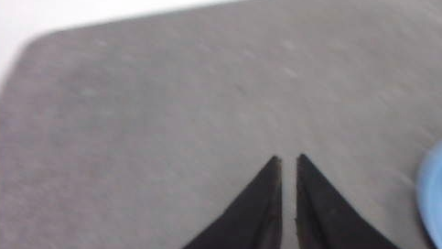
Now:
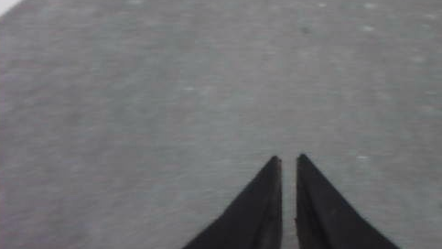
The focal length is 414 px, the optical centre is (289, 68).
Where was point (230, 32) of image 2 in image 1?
[177, 106]
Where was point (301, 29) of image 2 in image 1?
[236, 88]
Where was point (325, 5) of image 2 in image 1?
[252, 53]
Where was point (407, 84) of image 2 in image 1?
[325, 125]
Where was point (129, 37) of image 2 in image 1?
[94, 135]
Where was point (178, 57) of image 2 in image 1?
[140, 145]
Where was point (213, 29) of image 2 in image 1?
[163, 107]
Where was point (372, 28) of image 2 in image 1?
[294, 71]
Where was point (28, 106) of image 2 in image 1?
[33, 228]
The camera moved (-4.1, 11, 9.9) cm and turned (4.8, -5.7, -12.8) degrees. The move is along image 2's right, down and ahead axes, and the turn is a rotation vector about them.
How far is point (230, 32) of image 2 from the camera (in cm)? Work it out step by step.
Same point in image 1: (177, 106)
Lens distortion: small
Without the rotation = (177, 106) rotated by (-4.8, 5.7, 12.8) degrees = (210, 119)
Parallax in y = 119 - 32 = 87 px
Pixels from centre = 119 - 68 = 51 px
Depth = (focal length * move down - pixels from centre * move ahead) / parallax = (414 * 11 - 51 * 9.9) / 87 = (4554 - 504.9) / 87 = 4049.1 / 87 = 46.5 cm
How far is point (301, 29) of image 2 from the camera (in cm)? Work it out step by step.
Same point in image 1: (236, 88)
Lens distortion: small
Without the rotation = (236, 88) rotated by (-4.8, 5.7, 12.8) degrees = (270, 115)
Parallax in y = 115 - 29 = 86 px
Pixels from centre = 115 - 68 = 47 px
Depth = (focal length * move down - pixels from centre * move ahead) / parallax = (414 * 11 - 47 * 9.9) / 86 = (4554 - 465.3) / 86 = 4088.7 / 86 = 47.5 cm
